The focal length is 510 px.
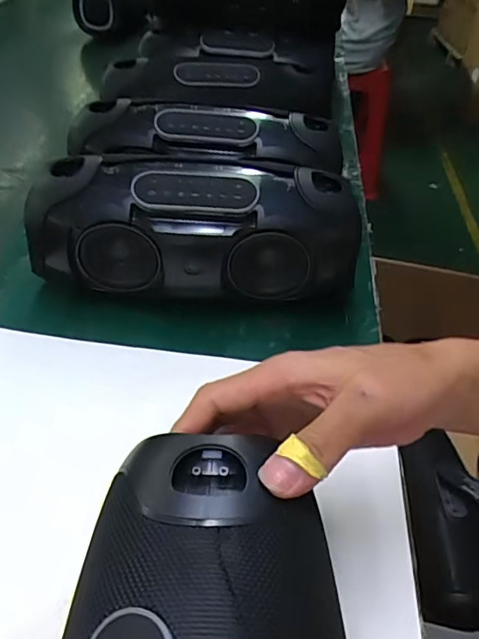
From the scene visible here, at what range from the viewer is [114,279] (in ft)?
1.55

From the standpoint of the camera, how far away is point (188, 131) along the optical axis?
0.52 m

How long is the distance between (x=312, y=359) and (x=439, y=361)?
0.07m

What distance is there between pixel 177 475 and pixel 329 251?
0.27 meters

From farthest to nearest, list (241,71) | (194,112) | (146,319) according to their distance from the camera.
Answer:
(241,71) → (194,112) → (146,319)

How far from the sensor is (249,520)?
22.5cm

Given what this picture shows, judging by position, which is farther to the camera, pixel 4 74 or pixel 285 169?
pixel 4 74

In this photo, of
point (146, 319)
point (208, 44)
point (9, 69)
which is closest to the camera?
point (146, 319)

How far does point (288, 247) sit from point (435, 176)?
2.10 meters

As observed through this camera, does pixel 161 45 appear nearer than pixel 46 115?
Yes

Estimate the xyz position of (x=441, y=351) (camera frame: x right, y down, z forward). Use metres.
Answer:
(0.110, 0.018, 0.280)

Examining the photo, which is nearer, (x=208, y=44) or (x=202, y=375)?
(x=202, y=375)

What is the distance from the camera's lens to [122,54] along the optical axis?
3.909ft

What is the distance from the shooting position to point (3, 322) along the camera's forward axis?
0.47 metres

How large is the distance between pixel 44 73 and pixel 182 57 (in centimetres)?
79.8

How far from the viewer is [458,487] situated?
0.74 m

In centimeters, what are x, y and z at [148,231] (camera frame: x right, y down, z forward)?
(-7.7, -7.5, 43.5)

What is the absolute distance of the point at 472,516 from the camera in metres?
0.73

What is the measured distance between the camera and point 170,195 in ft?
1.39

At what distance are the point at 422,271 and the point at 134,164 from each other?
992mm

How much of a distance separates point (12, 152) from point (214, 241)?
143.1cm

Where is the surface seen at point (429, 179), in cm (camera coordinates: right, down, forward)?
(83.5, -61.6, 225.6)

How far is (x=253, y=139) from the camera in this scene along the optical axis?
1.734 ft
